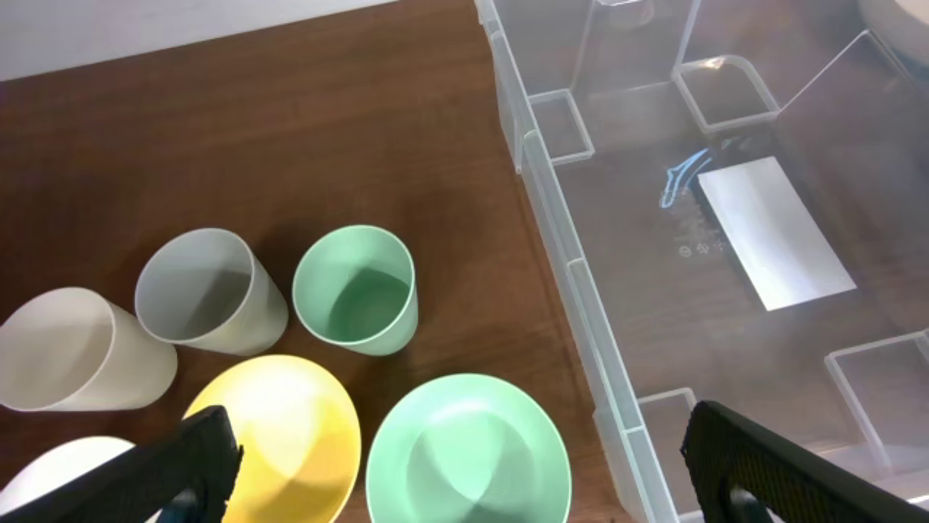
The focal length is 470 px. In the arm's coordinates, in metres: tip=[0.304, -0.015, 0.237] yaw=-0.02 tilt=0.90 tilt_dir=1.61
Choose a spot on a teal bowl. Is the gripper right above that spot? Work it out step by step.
Teal bowl: at (469, 465)
Going straight down, the gripper lands at: (488, 467)
Error right in the picture ≈ -0.013 m
Error up in the picture ≈ 0.001 m
Picture right, in the arm's axes = (cos(yaw), sin(yaw)) = (cos(-0.02), sin(-0.02)) = (1.000, -0.020)
Picture up, in the arm's axes = (-sin(yaw), cos(yaw)) = (0.020, 1.000)
Move = error right × picture right + error up × picture up = -0.013 × (1.000, -0.020) + 0.001 × (0.020, 1.000) = (-0.013, 0.001) m
New position = tip + move = (0.304, -0.015) + (-0.013, 0.001) = (0.291, -0.014) m
Length of the move = √((-0.013)² + 0.001²) = 0.013 m
Lined up (within 0.02 m)? 0.013 < 0.02, so yes
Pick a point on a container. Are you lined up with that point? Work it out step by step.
Container: at (662, 92)
Going straight down, the gripper lands at: (488, 467)
Error right in the picture ≈ 0.165 m
Error up in the picture ≈ 0.321 m
Picture right, in the arm's axes = (cos(yaw), sin(yaw)) = (cos(-0.02), sin(-0.02)) = (1.000, -0.020)
Picture up, in the arm's axes = (-sin(yaw), cos(yaw)) = (0.020, 1.000)
Move = error right × picture right + error up × picture up = 0.165 × (1.000, -0.020) + 0.321 × (0.020, 1.000) = (0.171, 0.318) m
New position = tip + move = (0.304, -0.015) + (0.171, 0.318) = (0.475, 0.303) m
Length of the move = √(0.171² + 0.318²) = 0.361 m
Lined up (within 0.02 m)? 0.361 ≥ 0.02, so no
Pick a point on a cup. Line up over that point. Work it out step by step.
Cup: at (356, 305)
Going straight down, the gripper lands at: (488, 467)
Error right in the picture ≈ -0.101 m
Error up in the picture ≈ 0.113 m
Picture right, in the arm's axes = (cos(yaw), sin(yaw)) = (cos(-0.02), sin(-0.02)) = (1.000, -0.020)
Picture up, in the arm's axes = (-sin(yaw), cos(yaw)) = (0.020, 1.000)
Move = error right × picture right + error up × picture up = -0.101 × (1.000, -0.020) + 0.113 × (0.020, 1.000) = (-0.099, 0.115) m
New position = tip + move = (0.304, -0.015) + (-0.099, 0.115) = (0.205, 0.100) m
Length of the move = √((-0.099)² + 0.115²) = 0.152 m
Already lined up (within 0.02 m)? 0.152 ≥ 0.02, so no
